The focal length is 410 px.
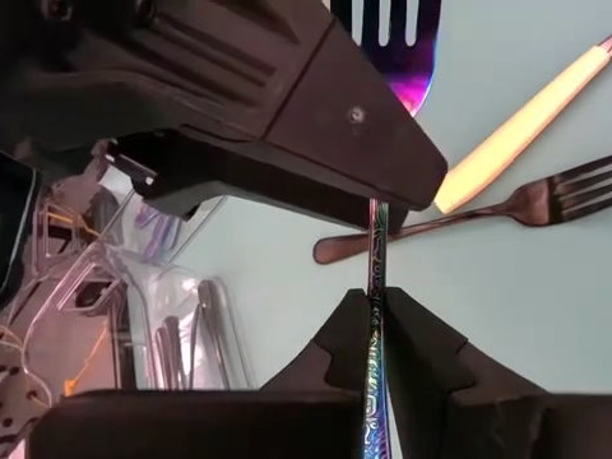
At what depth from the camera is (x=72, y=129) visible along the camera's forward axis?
0.083 m

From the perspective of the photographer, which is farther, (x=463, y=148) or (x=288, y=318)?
(x=288, y=318)

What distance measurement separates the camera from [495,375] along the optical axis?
60 millimetres

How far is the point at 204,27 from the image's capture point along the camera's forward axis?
82 millimetres

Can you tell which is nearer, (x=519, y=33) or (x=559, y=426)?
(x=559, y=426)

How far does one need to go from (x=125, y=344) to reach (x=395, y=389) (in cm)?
45.2

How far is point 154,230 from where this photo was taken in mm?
489

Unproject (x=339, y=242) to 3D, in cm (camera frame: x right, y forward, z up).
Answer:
(2.4, 29.1, -1.0)

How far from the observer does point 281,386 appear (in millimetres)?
58

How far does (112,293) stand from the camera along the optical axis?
0.503 meters

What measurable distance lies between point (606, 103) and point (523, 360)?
0.435ft

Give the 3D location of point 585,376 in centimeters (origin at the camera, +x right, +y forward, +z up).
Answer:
(12.6, 17.5, -6.6)

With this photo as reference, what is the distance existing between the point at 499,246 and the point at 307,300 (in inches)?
5.57

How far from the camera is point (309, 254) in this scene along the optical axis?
1.023 ft

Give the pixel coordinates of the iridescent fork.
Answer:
(371, 371)

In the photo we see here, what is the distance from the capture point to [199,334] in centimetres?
38.2

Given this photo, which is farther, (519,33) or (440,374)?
(519,33)

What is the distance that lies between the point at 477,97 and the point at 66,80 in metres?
0.227
